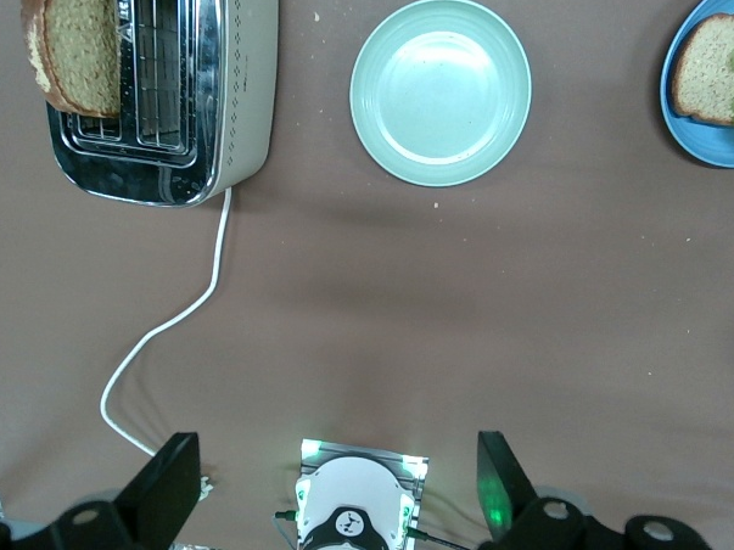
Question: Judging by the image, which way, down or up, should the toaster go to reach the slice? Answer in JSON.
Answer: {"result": "up"}

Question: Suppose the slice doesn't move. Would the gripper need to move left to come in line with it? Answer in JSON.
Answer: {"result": true}

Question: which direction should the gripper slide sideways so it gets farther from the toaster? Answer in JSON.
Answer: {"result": "right"}

